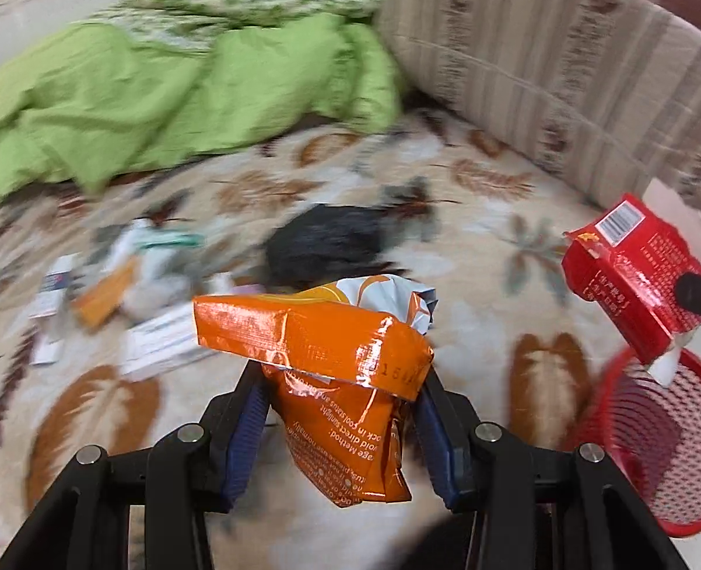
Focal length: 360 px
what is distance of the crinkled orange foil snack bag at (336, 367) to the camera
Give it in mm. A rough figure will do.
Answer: 83 mm
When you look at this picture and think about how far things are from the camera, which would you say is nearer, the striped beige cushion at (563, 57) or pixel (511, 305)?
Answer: pixel (511, 305)
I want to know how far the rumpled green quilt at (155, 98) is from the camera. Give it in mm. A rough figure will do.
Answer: 509 mm
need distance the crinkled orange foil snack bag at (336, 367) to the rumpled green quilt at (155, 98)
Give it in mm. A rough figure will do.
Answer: 651 mm
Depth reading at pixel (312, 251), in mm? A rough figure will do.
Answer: 325 mm
